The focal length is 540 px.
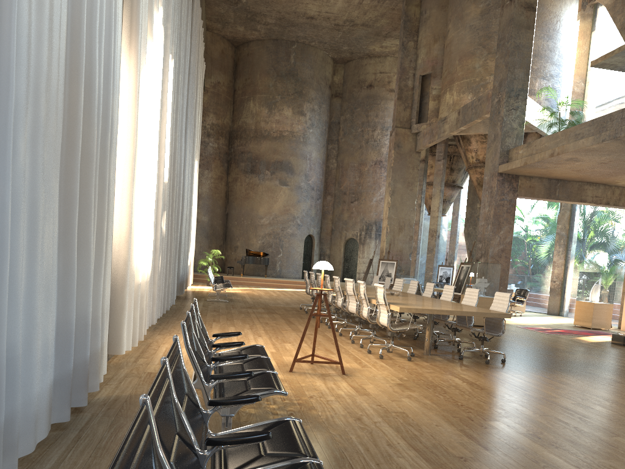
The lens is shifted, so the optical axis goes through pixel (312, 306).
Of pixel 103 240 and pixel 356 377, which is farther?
pixel 356 377

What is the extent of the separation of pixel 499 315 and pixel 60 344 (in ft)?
18.4

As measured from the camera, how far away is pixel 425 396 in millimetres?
5434

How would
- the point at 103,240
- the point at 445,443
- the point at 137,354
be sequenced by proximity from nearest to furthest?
the point at 445,443 → the point at 103,240 → the point at 137,354

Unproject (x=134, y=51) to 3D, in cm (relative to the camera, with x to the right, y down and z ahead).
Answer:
(-189, -271, 570)

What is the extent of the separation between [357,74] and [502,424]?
25.8 meters

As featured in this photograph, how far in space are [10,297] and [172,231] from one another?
815 centimetres

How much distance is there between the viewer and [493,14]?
16513mm

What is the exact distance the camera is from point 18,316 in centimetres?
267

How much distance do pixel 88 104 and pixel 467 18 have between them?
16795mm

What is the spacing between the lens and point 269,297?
1736cm

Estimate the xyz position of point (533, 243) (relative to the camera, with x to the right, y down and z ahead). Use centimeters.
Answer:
(1525, -436, 3706)

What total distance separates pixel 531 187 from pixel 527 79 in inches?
105

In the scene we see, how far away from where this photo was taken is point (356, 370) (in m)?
6.49

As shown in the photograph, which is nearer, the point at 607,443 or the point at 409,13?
the point at 607,443

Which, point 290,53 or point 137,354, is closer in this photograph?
point 137,354

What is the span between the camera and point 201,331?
4880 millimetres

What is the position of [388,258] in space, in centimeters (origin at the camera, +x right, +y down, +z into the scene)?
(270, -174, 1903)

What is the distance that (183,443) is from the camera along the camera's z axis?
2.06 metres

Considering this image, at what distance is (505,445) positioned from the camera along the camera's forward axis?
4043 millimetres

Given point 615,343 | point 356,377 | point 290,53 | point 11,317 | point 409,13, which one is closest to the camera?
point 11,317

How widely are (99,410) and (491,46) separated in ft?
55.3

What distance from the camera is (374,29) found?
23.5 meters
